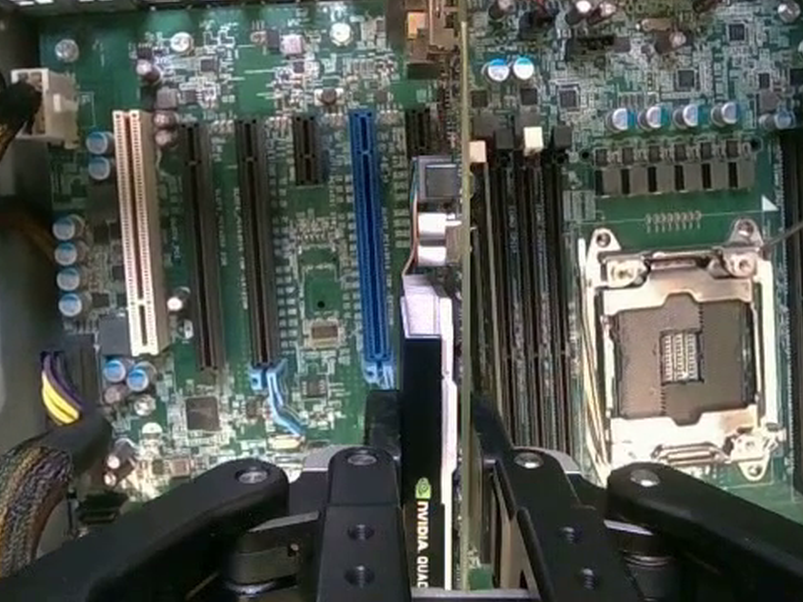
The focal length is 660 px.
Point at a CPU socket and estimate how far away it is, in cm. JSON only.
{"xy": [678, 320], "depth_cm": 24.8}
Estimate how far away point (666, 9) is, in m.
0.25
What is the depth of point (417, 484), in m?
0.13
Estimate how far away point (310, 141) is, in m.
0.23
